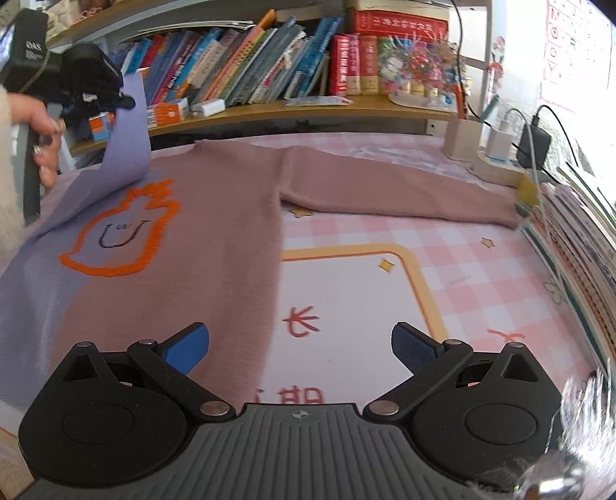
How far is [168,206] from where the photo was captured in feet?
1.033

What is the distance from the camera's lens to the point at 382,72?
436 millimetres

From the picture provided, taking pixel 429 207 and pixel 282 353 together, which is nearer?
pixel 282 353

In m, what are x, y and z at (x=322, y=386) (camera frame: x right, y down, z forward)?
(0.015, 0.081, 0.167)

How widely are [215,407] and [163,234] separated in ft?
0.842

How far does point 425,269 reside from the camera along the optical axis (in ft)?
0.766

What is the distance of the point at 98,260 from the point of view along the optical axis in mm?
252

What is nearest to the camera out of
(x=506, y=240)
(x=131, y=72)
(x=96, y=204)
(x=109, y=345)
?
(x=109, y=345)

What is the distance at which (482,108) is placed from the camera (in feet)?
1.371

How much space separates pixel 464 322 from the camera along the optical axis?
0.190 meters

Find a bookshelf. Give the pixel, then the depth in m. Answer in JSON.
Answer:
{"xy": [270, 77], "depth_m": 0.487}

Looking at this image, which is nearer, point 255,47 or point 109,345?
point 109,345

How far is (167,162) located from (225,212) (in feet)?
0.678

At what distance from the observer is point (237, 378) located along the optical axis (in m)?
0.159

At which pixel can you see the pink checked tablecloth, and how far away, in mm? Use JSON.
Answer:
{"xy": [462, 277], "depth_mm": 223}

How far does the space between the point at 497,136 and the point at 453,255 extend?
23.1 centimetres

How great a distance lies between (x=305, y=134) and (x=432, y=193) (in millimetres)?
261

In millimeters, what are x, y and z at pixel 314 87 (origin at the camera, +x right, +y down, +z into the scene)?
(33, -343, 513)

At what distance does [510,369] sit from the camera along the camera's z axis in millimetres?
69

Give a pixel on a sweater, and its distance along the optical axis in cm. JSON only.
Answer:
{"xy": [216, 235], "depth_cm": 26.9}
